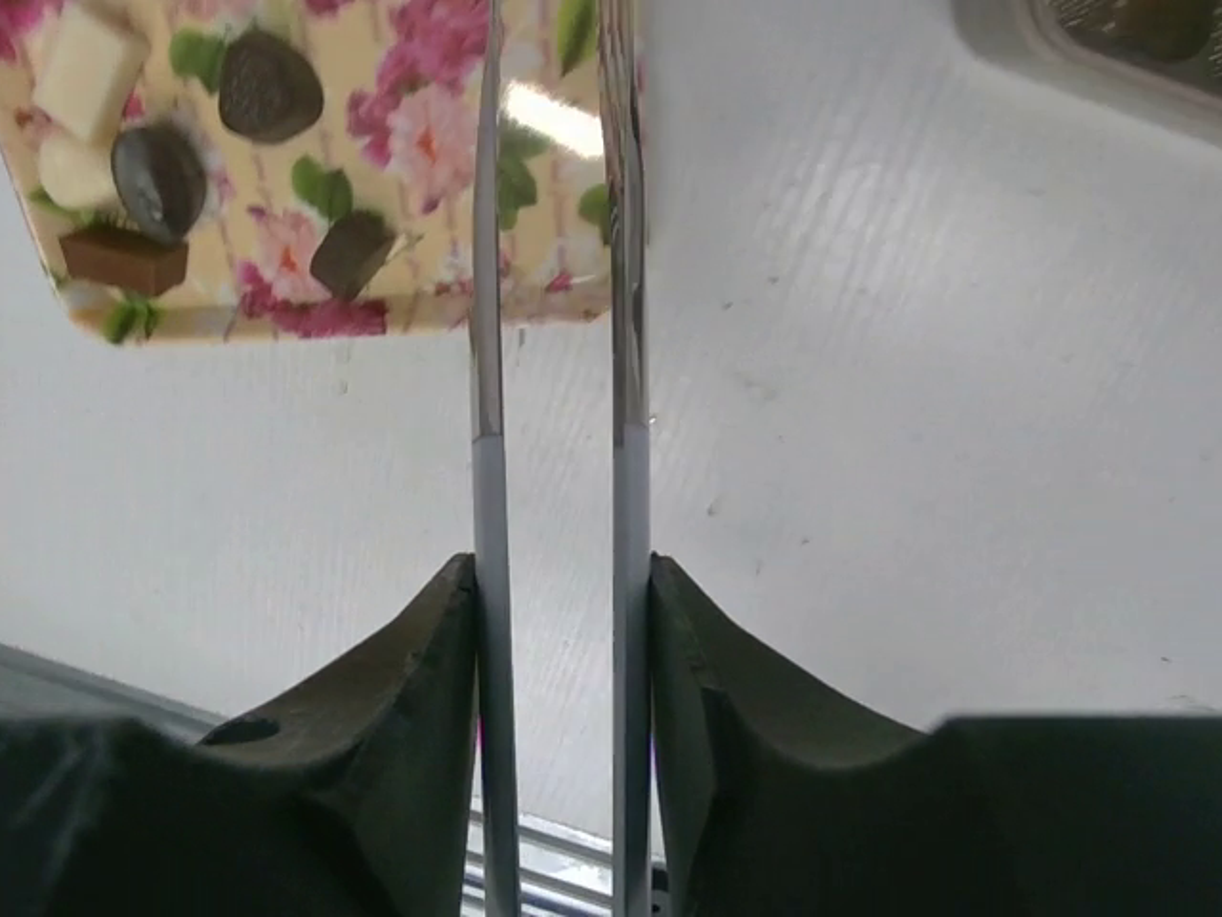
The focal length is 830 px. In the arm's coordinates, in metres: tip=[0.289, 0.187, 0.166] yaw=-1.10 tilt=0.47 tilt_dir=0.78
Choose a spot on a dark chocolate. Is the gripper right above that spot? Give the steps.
Dark chocolate: pixel (159, 172)
Going straight down, the gripper lands at: (636, 339)
Offset right in the picture ≈ -0.150 m
Offset up in the picture ≈ 0.055 m
Picture right, in the arm's axes = (cos(yaw), sin(yaw)) = (cos(-1.10), sin(-1.10)) = (0.454, -0.891)
Picture up, in the arm's axes = (-sin(yaw), cos(yaw)) = (0.891, 0.454)
Move = offset right × picture right + offset up × picture up = -0.150 × (0.454, -0.891) + 0.055 × (0.891, 0.454) = (-0.019, 0.159) m
Goal = tip + move = (0.289, 0.187) + (-0.019, 0.159) = (0.270, 0.346) m
Distance to move = √((-0.019)² + 0.159²) = 0.160 m
Lined up (within 0.02 m)? 0.160 ≥ 0.02, so no
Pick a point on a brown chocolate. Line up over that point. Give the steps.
Brown chocolate: pixel (350, 256)
Going straight down, the gripper lands at: (636, 339)
Offset right in the picture ≈ -0.090 m
Offset up in the picture ≈ 0.030 m
Picture right, in the arm's axes = (cos(yaw), sin(yaw)) = (cos(-1.10), sin(-1.10)) = (0.454, -0.891)
Picture up, in the arm's axes = (-sin(yaw), cos(yaw)) = (0.891, 0.454)
Move = offset right × picture right + offset up × picture up = -0.090 × (0.454, -0.891) + 0.030 × (0.891, 0.454) = (-0.014, 0.094) m
Goal = tip + move = (0.289, 0.187) + (-0.014, 0.094) = (0.275, 0.281) m
Distance to move = √((-0.014)² + 0.094²) = 0.095 m
Lined up before the move (within 0.02 m)? 0.095 ≥ 0.02, so no
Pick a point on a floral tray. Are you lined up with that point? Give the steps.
Floral tray: pixel (384, 153)
Going straight down, the gripper lands at: (636, 339)
Offset right in the picture ≈ -0.082 m
Offset up in the picture ≈ 0.060 m
Picture right, in the arm's axes = (cos(yaw), sin(yaw)) = (cos(-1.10), sin(-1.10)) = (0.454, -0.891)
Picture up, in the arm's axes = (-sin(yaw), cos(yaw)) = (0.891, 0.454)
Move = offset right × picture right + offset up × picture up = -0.082 × (0.454, -0.891) + 0.060 × (0.891, 0.454) = (0.016, 0.100) m
Goal = tip + move = (0.289, 0.187) + (0.016, 0.100) = (0.305, 0.287) m
Distance to move = √(0.016² + 0.100²) = 0.101 m
Lined up (within 0.02 m)? 0.101 ≥ 0.02, so no
